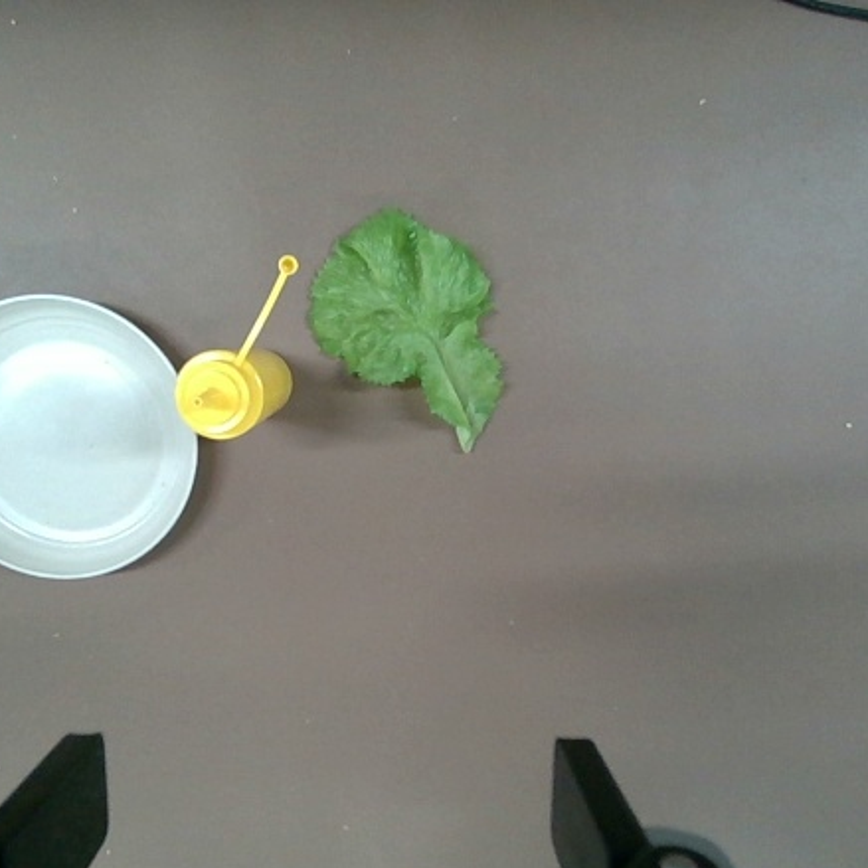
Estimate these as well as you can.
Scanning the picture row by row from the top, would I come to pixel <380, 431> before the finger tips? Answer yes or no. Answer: Yes
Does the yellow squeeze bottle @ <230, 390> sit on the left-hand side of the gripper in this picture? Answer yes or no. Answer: Yes
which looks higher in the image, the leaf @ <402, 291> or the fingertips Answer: The leaf @ <402, 291>
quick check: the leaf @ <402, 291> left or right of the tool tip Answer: Right
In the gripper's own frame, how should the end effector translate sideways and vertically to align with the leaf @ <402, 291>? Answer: Right 0.025 m, then up 0.143 m
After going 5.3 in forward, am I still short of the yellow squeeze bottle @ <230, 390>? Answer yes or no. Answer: Yes
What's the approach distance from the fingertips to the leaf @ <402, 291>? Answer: About 0.372 m
